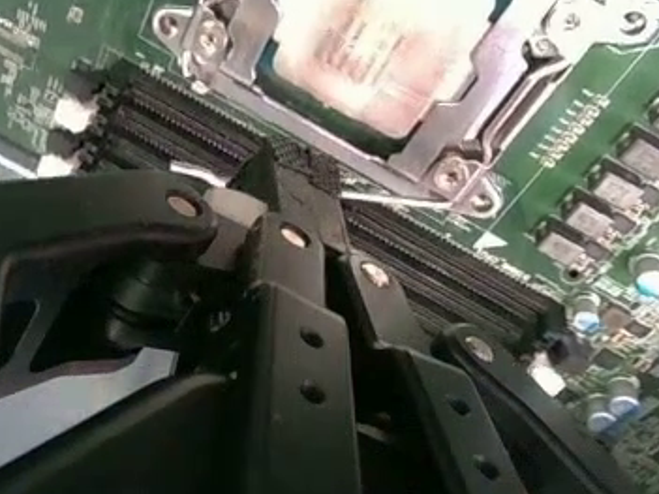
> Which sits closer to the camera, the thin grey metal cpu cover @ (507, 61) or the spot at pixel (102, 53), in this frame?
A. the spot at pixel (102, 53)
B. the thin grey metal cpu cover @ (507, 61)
B. the thin grey metal cpu cover @ (507, 61)
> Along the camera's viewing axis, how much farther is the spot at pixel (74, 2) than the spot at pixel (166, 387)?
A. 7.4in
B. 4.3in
B. 4.3in
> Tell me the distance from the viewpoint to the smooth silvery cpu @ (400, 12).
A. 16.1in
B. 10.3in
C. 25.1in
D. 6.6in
D. 6.6in
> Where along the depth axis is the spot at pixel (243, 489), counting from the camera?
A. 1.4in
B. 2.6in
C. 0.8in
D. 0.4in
B. 2.6in
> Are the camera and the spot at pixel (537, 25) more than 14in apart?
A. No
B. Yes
A. No
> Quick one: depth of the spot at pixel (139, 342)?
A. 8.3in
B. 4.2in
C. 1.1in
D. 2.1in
B. 4.2in
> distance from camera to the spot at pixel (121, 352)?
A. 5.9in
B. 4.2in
B. 4.2in
